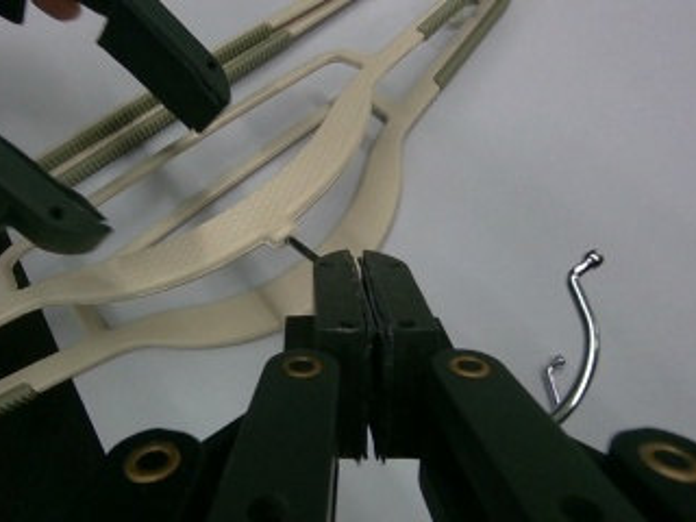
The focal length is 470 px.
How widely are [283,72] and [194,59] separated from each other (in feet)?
0.324

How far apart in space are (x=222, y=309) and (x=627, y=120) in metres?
0.184

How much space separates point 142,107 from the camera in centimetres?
20.7

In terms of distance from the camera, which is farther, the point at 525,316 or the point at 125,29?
the point at 525,316

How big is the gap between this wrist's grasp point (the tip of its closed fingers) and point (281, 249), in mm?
71

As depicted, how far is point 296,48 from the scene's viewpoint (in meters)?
0.230

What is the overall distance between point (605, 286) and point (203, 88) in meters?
0.149

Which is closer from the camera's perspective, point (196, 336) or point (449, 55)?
point (196, 336)

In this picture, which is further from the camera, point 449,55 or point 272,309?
point 449,55

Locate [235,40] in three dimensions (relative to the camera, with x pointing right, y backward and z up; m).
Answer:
(-0.054, -0.223, 0.106)

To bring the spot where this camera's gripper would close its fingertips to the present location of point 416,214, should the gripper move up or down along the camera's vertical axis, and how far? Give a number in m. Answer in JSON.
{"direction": "up", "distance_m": 0.024}

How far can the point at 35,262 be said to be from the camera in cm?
17.6

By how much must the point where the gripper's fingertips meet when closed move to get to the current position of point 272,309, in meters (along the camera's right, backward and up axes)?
(-0.027, -0.051, -0.011)

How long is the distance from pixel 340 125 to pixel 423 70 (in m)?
0.096

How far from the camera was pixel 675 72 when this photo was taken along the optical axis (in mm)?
219

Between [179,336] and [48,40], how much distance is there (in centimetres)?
19.1

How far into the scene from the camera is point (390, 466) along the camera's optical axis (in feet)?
0.469

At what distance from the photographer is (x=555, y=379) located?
6.11 inches

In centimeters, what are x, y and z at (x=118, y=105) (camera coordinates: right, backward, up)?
(-10.6, -21.1, 7.2)

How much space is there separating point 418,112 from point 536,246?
2.99 inches

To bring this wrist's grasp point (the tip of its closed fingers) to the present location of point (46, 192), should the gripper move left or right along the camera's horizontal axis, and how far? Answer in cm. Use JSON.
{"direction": "left", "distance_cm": 6.8}

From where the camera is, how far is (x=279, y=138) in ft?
0.660

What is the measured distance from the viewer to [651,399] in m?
0.153

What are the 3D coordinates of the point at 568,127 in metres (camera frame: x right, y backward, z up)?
(0.093, -0.205, 0.056)

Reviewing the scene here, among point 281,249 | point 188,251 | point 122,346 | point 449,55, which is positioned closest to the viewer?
point 188,251

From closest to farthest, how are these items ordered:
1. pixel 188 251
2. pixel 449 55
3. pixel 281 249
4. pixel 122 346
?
pixel 188 251
pixel 122 346
pixel 281 249
pixel 449 55

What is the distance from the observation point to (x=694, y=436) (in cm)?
14.7
